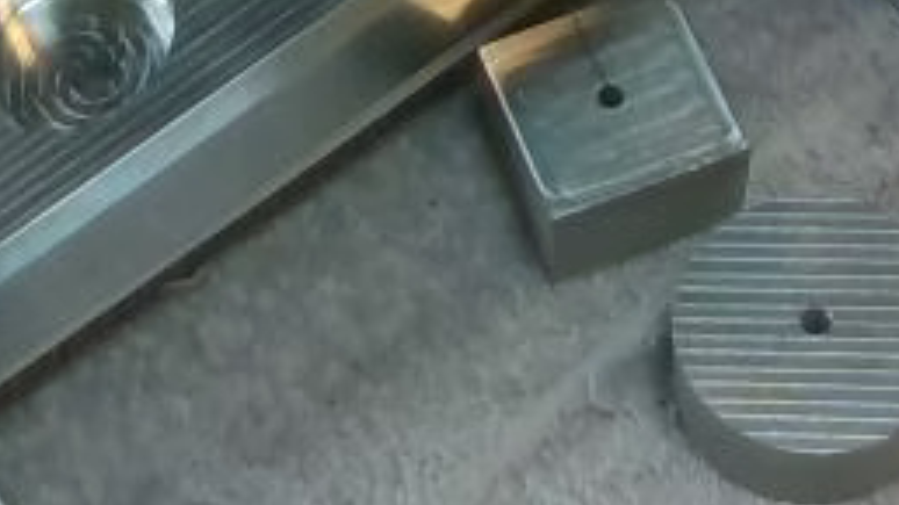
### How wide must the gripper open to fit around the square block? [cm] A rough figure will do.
4 centimeters

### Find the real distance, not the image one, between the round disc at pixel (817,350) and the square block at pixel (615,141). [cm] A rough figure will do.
5 centimeters

